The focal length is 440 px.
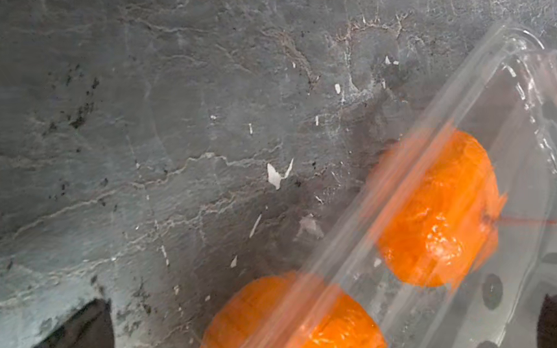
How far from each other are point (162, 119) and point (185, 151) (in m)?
0.01

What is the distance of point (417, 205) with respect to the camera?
0.519 feet

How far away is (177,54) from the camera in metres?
0.14

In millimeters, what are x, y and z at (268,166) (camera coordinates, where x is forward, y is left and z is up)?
(161, 3, 4)

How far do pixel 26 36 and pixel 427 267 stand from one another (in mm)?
139

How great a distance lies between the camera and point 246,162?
0.16 meters

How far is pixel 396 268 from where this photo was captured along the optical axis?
164 mm

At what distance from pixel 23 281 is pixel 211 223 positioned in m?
0.05

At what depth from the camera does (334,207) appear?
7.17 inches

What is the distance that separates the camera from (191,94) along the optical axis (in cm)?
14.1

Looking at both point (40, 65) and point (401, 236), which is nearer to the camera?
point (40, 65)

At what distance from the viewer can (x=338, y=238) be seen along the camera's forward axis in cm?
18.6

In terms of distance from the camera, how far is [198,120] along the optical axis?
0.472 ft

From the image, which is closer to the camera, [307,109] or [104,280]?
[104,280]

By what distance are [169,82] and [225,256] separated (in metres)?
0.06

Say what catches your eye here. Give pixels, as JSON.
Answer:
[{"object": "clear container", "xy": [545, 116]}]

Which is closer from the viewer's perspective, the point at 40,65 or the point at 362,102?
the point at 40,65

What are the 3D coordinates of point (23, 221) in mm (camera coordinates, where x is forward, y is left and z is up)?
(124, 64, -10)
